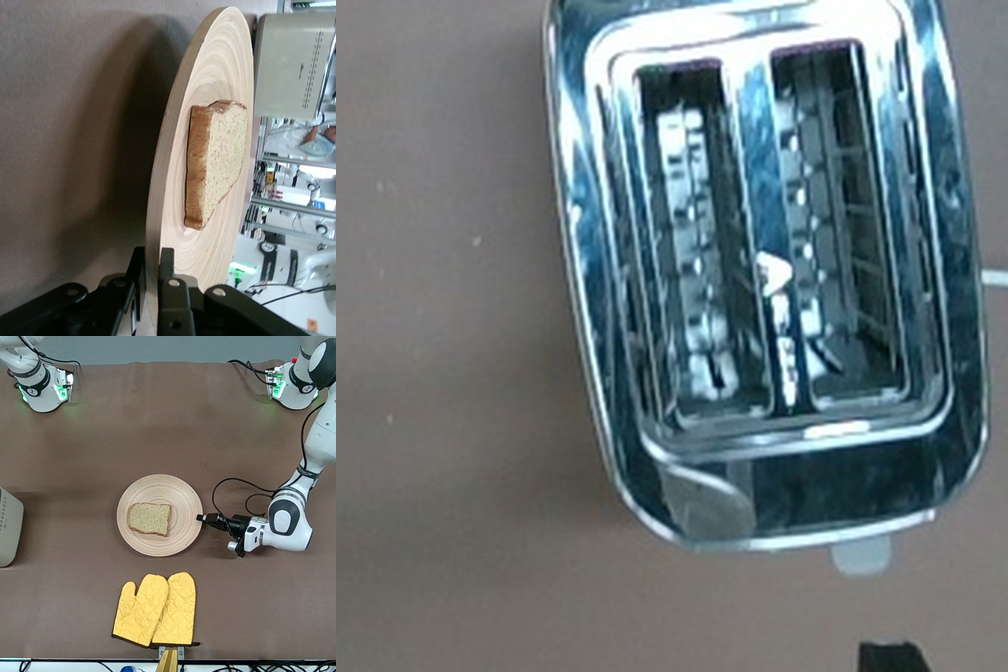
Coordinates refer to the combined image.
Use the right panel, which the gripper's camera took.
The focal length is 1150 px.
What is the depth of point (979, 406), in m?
0.440
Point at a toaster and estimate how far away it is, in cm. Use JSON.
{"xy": [769, 231], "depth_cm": 43.7}
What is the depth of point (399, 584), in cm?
63.9
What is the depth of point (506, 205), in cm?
62.2
